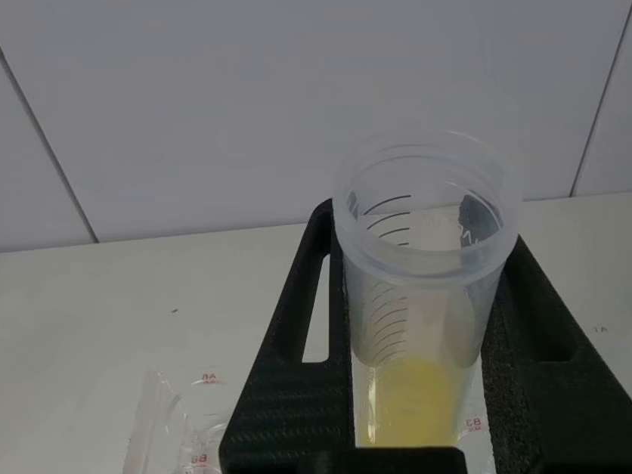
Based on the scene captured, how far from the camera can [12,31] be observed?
0.303m

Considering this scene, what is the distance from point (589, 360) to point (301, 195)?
33.1 cm

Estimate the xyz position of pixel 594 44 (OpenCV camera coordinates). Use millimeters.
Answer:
(194, -134, 317)

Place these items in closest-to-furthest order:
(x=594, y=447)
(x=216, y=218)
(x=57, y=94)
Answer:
(x=594, y=447) → (x=57, y=94) → (x=216, y=218)

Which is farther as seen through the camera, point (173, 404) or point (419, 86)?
point (419, 86)

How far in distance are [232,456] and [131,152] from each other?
1.083 feet

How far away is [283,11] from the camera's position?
0.300 metres

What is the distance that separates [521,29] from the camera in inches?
12.18

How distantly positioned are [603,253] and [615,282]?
0.030 m

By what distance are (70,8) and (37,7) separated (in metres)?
0.018

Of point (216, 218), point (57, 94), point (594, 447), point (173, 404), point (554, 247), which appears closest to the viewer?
point (594, 447)

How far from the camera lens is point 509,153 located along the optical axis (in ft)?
1.229

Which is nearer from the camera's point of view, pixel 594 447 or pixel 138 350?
pixel 594 447

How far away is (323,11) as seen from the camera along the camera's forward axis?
30.0cm

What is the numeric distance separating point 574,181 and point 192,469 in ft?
1.180

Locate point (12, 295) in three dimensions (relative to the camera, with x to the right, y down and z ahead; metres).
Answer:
(-0.219, 0.043, 0.379)

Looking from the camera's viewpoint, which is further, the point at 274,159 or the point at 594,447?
the point at 274,159

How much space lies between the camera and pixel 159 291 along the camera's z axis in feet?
1.216

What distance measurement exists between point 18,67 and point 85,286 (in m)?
0.154

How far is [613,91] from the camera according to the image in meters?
0.341

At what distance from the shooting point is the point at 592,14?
30.3cm

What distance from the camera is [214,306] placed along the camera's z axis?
0.355m

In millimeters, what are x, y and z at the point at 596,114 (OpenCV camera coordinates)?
(218, -95, 354)
